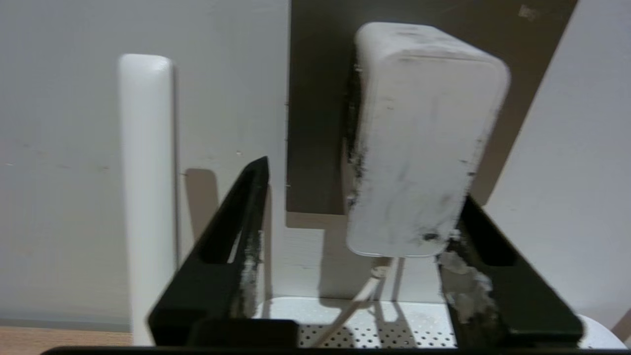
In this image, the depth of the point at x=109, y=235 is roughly 6 inches.
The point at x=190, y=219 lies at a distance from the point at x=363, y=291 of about 4 inches.
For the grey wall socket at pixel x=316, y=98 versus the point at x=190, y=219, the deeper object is the point at x=190, y=219.
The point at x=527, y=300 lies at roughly 3 inches from the camera.
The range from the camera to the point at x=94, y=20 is 5 inches.
